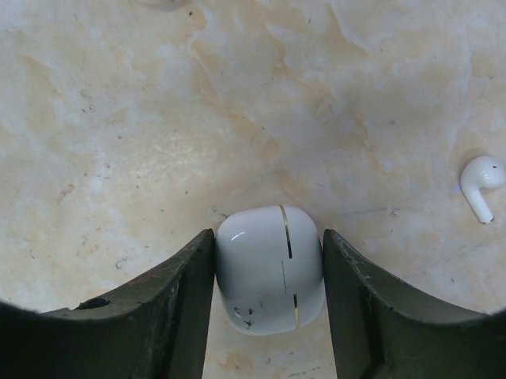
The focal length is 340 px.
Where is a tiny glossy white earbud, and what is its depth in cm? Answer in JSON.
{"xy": [483, 175], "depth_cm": 15.0}
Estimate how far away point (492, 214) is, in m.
0.164
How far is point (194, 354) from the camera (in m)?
0.100
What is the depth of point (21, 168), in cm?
14.7
